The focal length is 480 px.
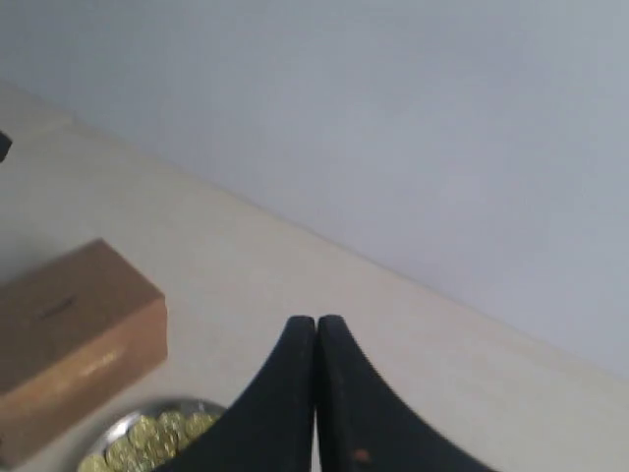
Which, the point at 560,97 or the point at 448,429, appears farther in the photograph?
the point at 448,429

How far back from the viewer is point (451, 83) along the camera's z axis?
0.580 metres

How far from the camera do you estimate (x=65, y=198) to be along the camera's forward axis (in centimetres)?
83.0

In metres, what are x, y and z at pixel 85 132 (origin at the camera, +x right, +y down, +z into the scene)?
(-0.466, -0.173, 1.002)

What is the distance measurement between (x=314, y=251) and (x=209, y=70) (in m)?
0.335

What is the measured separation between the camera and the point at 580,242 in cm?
60.0

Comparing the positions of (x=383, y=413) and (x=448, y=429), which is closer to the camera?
(x=383, y=413)

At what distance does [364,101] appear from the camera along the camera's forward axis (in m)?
0.654

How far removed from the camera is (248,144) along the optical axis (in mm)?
810

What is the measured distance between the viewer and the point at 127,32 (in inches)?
32.33

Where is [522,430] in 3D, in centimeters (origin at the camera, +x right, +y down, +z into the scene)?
(25.4, 25.9, 59.4)

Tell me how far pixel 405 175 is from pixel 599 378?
384mm

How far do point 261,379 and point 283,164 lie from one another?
718 millimetres

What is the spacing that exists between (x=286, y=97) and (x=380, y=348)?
384 millimetres

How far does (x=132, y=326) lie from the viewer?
532 mm

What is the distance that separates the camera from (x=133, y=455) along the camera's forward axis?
50.8 centimetres

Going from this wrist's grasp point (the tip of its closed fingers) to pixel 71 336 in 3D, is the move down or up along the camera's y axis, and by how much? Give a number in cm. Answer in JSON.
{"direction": "down", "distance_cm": 8.8}

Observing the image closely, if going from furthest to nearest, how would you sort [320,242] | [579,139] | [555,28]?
[320,242] > [579,139] > [555,28]

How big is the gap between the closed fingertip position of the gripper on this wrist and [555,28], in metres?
0.499

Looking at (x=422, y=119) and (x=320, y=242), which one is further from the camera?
(x=320, y=242)

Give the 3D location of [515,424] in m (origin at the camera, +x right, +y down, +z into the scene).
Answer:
(0.248, 0.254, 0.599)

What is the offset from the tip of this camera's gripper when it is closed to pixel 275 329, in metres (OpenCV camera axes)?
(-0.053, 0.122, 0.547)

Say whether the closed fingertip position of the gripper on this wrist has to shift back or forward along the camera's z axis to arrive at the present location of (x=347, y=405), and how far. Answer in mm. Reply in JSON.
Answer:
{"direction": "back", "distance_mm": 43}

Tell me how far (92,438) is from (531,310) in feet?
1.901

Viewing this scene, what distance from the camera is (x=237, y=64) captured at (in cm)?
73.4

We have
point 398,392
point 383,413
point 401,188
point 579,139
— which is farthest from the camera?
point 401,188

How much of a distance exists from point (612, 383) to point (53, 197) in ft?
2.961
